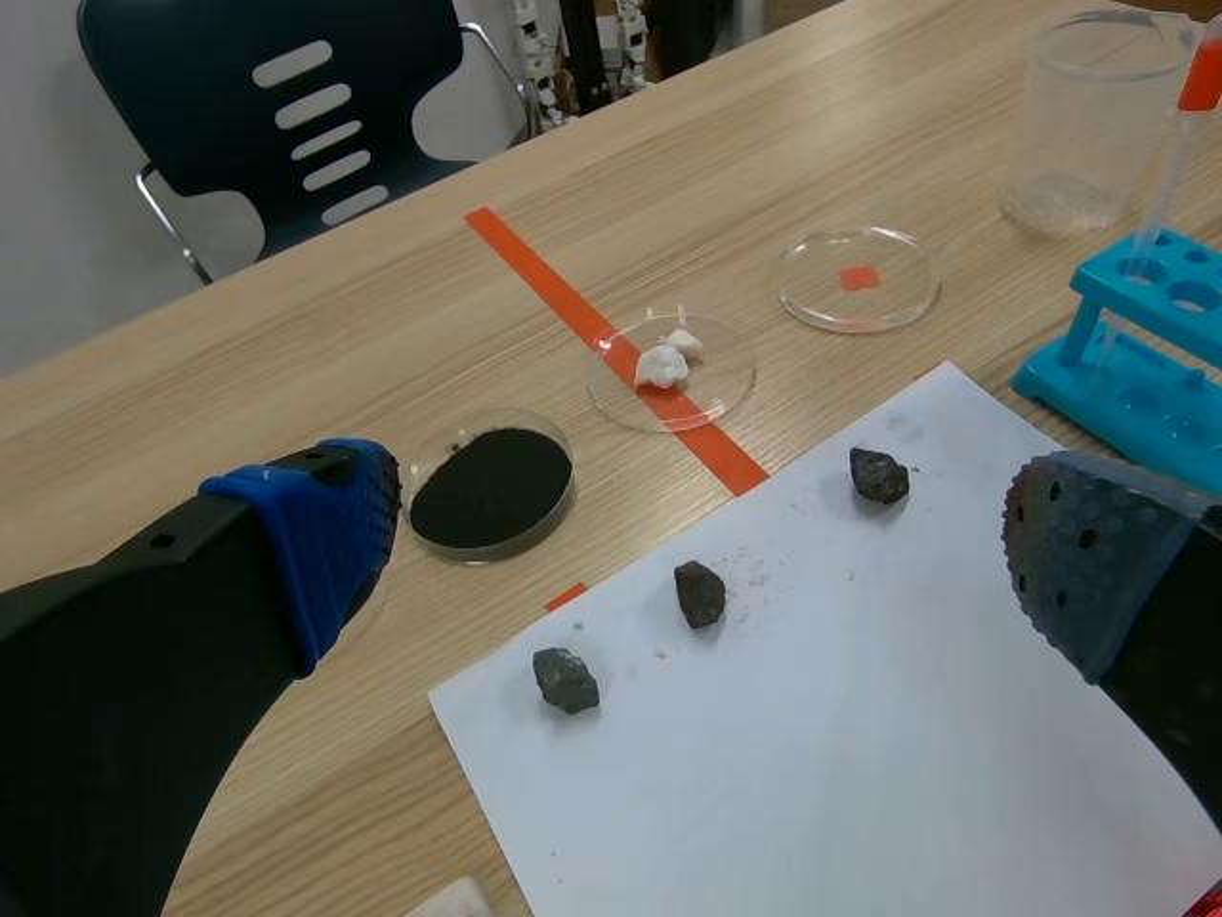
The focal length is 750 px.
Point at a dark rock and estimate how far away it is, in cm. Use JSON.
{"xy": [566, 682], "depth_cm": 28.5}
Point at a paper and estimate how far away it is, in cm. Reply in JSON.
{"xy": [871, 746], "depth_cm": 27.3}
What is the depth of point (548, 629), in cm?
32.0
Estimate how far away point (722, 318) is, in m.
0.430
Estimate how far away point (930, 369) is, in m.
0.381
